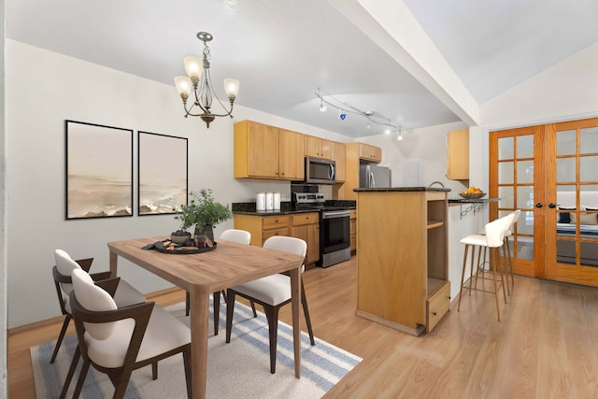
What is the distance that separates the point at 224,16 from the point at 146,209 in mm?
2099

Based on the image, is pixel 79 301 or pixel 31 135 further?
pixel 31 135

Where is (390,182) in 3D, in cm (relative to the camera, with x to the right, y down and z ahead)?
(180, -33, 543)

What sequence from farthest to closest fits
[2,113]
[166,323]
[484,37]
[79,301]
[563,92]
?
1. [563,92]
2. [484,37]
3. [166,323]
4. [79,301]
5. [2,113]

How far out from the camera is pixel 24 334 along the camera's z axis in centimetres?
229

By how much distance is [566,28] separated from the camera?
2725 mm

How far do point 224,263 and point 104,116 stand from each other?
2.21 m

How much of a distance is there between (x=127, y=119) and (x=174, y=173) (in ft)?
2.35

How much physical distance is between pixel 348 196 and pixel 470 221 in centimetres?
223

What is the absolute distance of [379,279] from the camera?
2408mm

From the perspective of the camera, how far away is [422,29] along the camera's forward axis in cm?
221

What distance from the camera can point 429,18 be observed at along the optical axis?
2.08 metres

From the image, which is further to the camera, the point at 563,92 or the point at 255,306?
the point at 563,92

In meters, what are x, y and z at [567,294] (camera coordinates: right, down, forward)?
(3.00, 1.06, 3.07)

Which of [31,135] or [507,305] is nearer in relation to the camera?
[31,135]

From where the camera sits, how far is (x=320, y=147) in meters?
4.78

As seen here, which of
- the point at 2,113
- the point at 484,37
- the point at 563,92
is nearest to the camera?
the point at 2,113

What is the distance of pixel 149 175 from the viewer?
9.95 ft

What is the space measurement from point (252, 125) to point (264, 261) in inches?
98.9

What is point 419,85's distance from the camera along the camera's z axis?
318cm

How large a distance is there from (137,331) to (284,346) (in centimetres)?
122

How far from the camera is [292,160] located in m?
4.30

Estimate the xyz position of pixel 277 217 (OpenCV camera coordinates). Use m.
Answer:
(-0.30, 0.24, 3.71)
